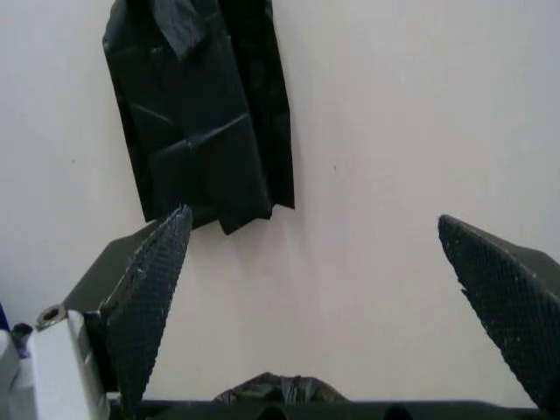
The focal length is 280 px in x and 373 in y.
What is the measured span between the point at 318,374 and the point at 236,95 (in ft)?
1.481

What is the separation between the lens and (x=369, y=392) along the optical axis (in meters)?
0.594

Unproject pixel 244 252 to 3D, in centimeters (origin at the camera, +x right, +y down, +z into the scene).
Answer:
(-6.1, 5.9, 55.0)

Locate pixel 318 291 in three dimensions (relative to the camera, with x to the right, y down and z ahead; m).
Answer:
(0.083, 0.116, 0.545)

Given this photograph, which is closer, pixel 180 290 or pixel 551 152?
pixel 551 152

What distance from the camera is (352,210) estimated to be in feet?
1.595

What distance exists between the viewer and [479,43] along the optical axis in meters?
0.390

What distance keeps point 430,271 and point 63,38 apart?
2.300ft

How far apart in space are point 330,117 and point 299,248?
0.186m

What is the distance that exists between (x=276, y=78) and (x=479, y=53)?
0.945 ft

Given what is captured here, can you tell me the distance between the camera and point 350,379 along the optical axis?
1.939 ft

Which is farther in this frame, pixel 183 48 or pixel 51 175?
pixel 51 175

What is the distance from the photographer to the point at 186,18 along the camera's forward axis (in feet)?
1.303

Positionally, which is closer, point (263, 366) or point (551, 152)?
point (551, 152)

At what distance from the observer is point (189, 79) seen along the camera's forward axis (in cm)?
42.2

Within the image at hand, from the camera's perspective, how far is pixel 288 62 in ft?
1.426

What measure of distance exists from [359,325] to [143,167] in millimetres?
454

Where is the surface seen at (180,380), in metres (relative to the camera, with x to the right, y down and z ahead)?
(-0.221, 0.294, 0.655)

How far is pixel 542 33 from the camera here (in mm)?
377

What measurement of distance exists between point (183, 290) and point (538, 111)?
647 mm

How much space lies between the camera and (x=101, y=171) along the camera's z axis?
21.11 inches
